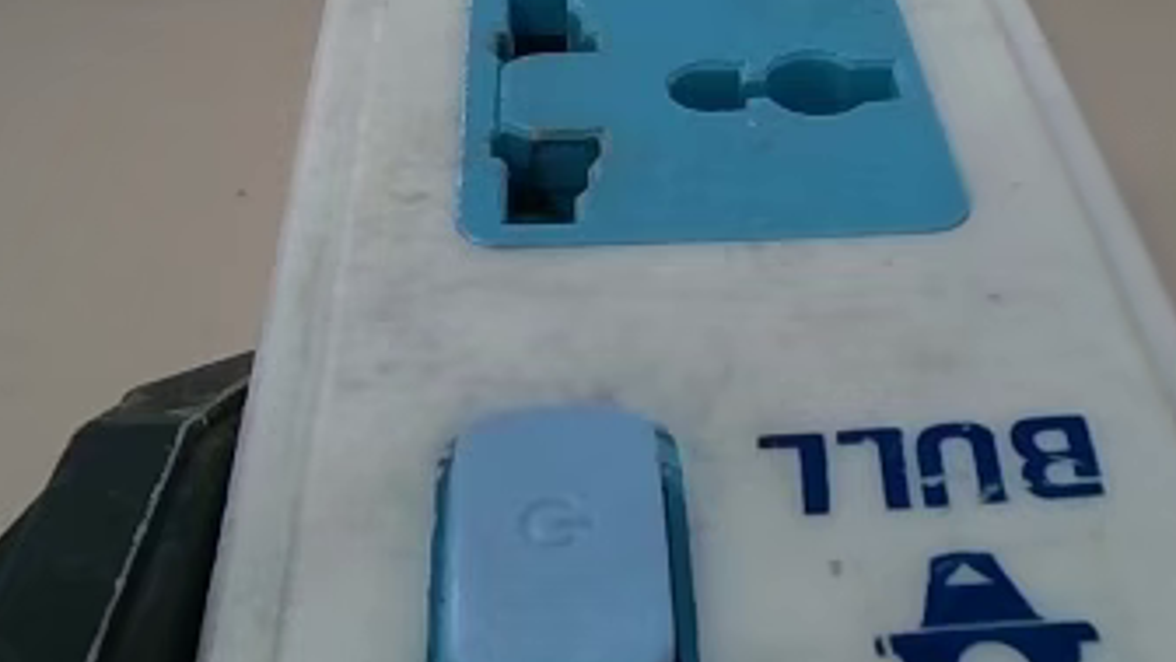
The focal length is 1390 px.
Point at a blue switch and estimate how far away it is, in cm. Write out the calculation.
Position in the image: (561, 653)
Endpoints: (439, 577), (673, 577)
Size in pixels = 673 − 439 = 234 px
Real size ≈ 1.1 cm
Distance from the camera = focal length × real size / size in pixels = 1390 × 1.1 / 234 = 6.5 cm
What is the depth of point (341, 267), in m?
0.081
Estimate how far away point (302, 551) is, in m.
0.067
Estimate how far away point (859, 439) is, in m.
0.071
